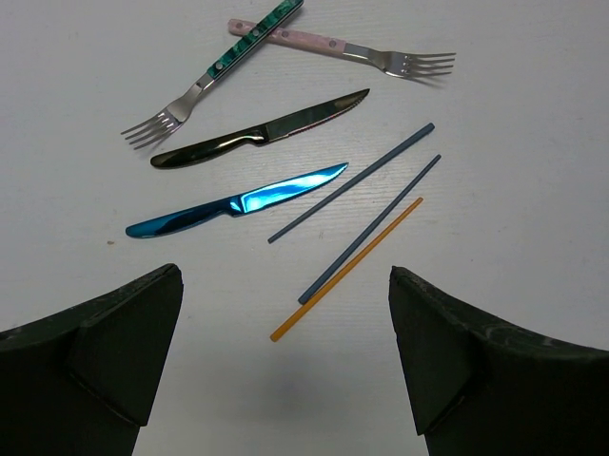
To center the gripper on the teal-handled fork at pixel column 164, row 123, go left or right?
left

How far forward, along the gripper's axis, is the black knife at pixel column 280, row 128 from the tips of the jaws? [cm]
21.8 cm

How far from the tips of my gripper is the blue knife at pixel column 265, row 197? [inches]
8.1 in

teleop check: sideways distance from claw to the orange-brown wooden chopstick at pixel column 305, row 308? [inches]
0.5 in to the right

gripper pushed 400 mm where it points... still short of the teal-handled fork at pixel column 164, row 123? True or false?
false

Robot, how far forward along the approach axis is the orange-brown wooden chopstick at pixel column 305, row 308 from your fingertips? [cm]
8.0 cm

